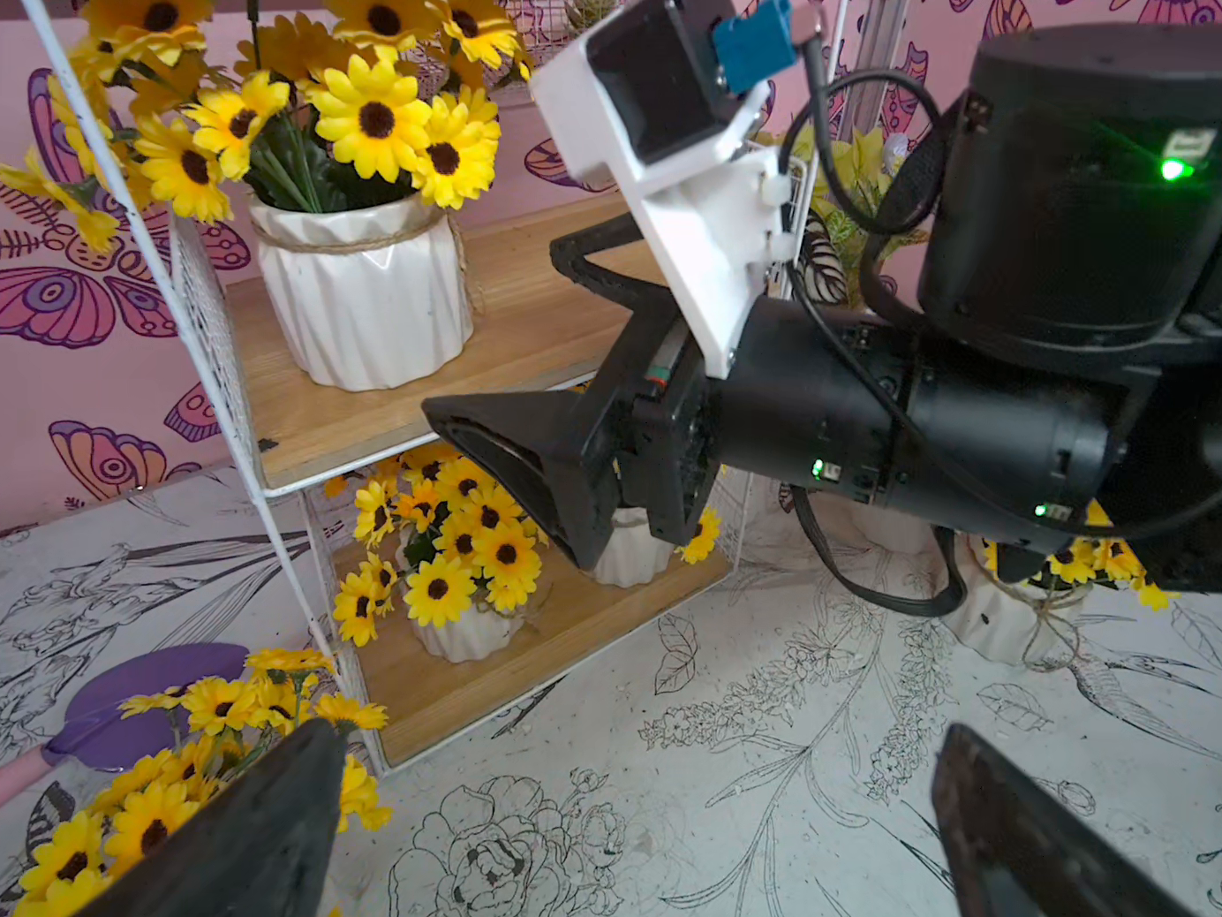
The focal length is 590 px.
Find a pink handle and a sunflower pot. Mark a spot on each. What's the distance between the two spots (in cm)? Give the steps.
Pink handle: pixel (4, 784), depth ≈ 36.6 cm
Sunflower pot: pixel (363, 272), depth ≈ 25.2 cm
Gap in the image plane ≈ 38.6 cm
Depth gap = 36.6 − 25.2 = 11.4 cm
Total distance = √(gap in the image plane² + depth gap²) = √(38.6² + 11.4²) = 40.2 cm
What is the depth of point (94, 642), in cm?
45.6
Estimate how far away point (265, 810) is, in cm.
7.0
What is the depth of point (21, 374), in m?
0.506
